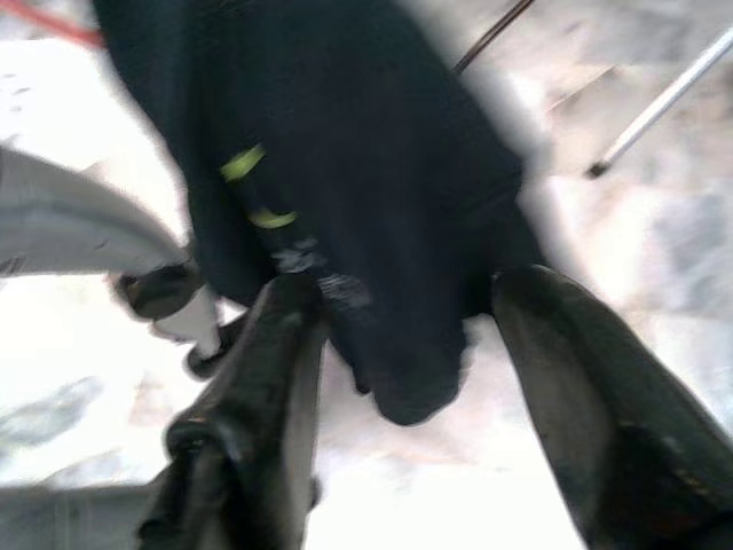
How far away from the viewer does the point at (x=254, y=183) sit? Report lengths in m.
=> 0.236 m
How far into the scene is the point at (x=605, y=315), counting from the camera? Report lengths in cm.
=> 7.2 cm
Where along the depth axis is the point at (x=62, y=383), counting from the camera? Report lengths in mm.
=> 876 mm
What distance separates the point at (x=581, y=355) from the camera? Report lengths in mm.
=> 67 mm
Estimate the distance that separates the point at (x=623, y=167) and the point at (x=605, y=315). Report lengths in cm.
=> 105.4 cm
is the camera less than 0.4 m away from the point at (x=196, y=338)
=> no
